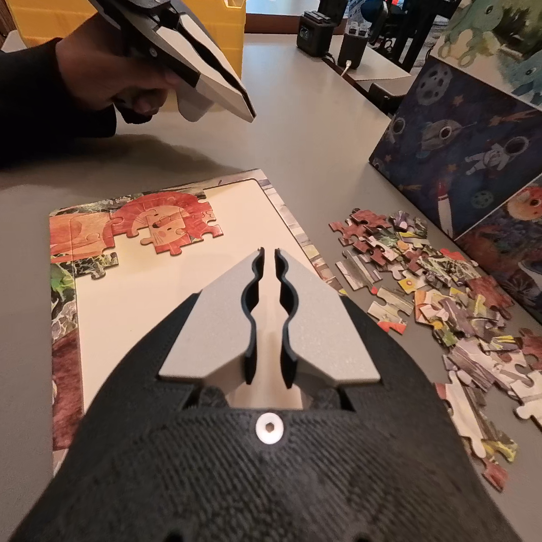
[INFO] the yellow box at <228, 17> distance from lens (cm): 31
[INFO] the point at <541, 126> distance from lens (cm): 17
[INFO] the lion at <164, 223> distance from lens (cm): 22
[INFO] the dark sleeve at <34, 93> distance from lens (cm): 21
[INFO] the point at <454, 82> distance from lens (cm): 21
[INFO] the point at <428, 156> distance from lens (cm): 25
